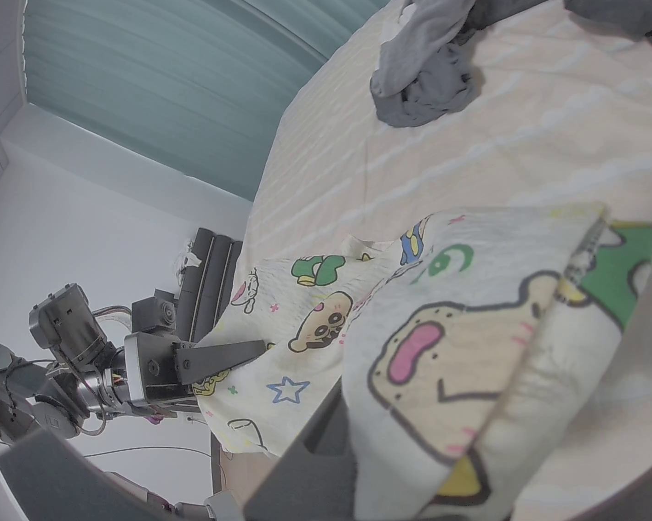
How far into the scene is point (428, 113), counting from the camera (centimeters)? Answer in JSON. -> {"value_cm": 26.2}
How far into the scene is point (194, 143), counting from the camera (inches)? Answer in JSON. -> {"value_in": 70.6}
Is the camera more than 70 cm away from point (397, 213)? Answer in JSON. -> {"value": false}
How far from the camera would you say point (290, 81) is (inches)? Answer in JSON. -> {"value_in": 51.1}
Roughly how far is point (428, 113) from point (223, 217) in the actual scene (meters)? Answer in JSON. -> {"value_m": 2.371}
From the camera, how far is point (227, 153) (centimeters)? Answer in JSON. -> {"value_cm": 193.1}
